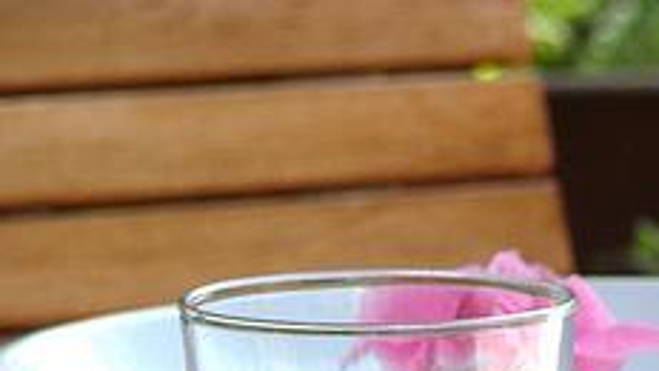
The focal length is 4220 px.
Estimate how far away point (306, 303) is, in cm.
80.8
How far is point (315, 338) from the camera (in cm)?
74.9
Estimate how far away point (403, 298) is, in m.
0.816
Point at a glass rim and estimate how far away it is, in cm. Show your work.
Position in the image: (372, 281)
Edges: (181, 303), (574, 301)
Size in pixels = sqrt((574 - 181)**2 + (303 - 301)**2) = 393 px
True size ~ 7.2 cm
Depth = focal length * true size / size in pixels = 4220 * 7.2 / 393 = 77.3 cm
